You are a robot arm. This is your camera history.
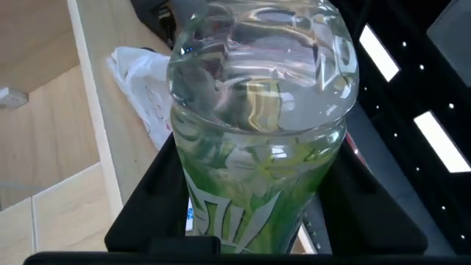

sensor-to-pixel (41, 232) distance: 13 in.
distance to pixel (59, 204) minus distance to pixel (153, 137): -5 in.
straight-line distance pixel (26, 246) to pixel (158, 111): 13 in.
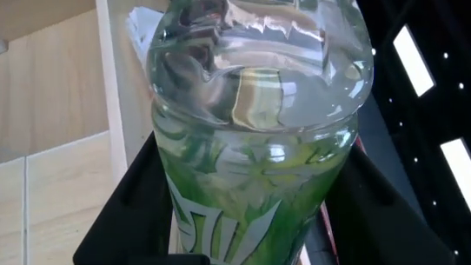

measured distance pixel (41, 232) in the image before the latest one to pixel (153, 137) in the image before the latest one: 8 in.
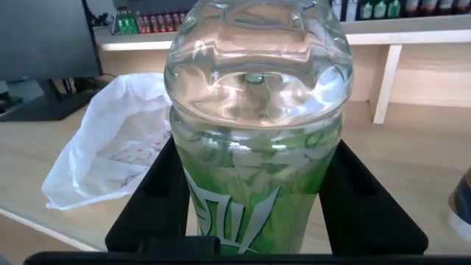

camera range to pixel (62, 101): 32 in.
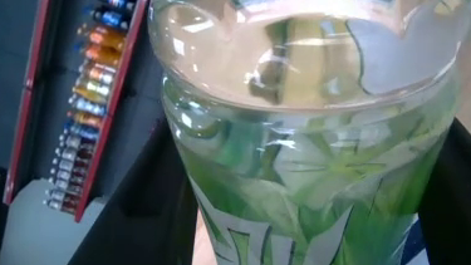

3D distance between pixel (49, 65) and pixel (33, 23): 8 in.
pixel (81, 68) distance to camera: 77 in.
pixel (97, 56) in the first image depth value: 15 in.
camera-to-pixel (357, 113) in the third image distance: 21 in.
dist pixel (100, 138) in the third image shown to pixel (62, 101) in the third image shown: 17 in.
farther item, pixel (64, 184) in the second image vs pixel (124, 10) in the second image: Pixel (124, 10) in the second image.
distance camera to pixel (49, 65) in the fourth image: 78 in.
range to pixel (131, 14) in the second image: 18 in.
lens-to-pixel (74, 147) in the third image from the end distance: 13 in.
